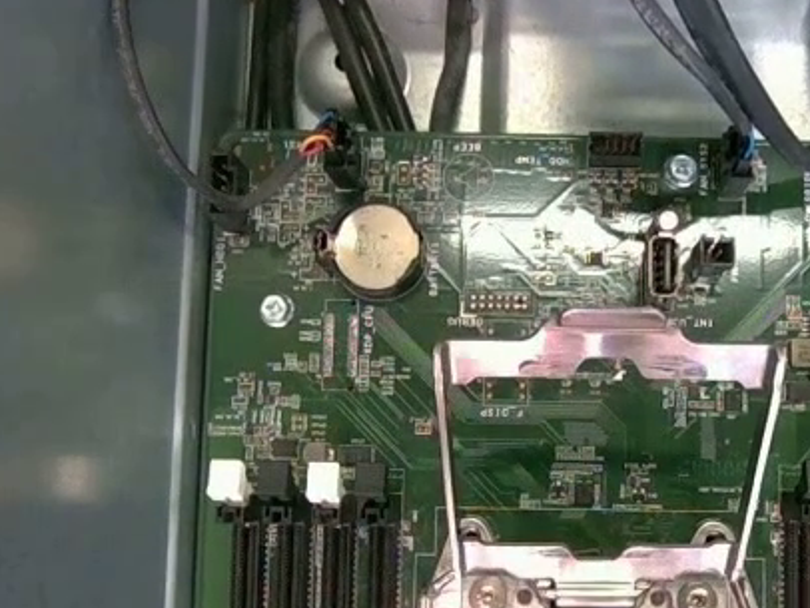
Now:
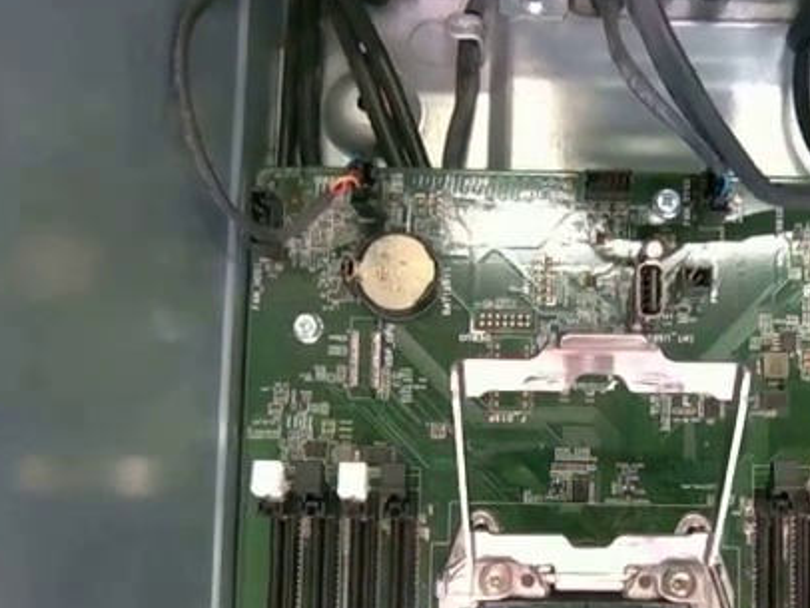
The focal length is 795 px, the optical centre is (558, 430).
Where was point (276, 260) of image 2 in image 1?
[241, 234]
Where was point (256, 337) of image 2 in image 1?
[218, 321]
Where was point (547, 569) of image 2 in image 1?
[547, 583]
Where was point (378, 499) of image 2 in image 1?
[353, 504]
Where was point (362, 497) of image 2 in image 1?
[335, 501]
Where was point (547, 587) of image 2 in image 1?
[547, 604]
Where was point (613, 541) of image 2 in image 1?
[622, 552]
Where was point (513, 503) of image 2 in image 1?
[508, 508]
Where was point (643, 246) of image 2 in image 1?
[655, 217]
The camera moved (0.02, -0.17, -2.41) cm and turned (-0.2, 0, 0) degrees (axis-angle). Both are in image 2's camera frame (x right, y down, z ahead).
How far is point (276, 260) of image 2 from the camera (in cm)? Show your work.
In image 1: (241, 234)
Lens distortion: small
With the camera's turn undone = (241, 234) rotated by (0.2, 0, 0) degrees = (241, 231)
Disparity in x = 241 - 276 = -35 px
Pixels from centre = 241 - 558 = -317 px
Depth = (focal length * move right - pixels from centre * move ahead) / disparity = (795 * 0.02 - (-317) * (-2.41)) / (-35) = (15.9 - 763.97) / (-35) = -748.07 / (-35) = 21.4 cm
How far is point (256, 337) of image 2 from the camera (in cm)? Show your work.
In image 1: (218, 321)
Lens distortion: small
With the camera's turn undone = (218, 321) rotated by (0.2, 0, 0) degrees = (218, 318)
Disparity in x = 218 - 256 = -38 px
Pixels from centre = 218 - 558 = -340 px
Depth = (focal length * move right - pixels from centre * move ahead) / disparity = (795 * 0.02 - (-340) * (-2.41)) / (-38) = (15.9 - 819.4) / (-38) = -803.5 / (-38) = 21.1 cm
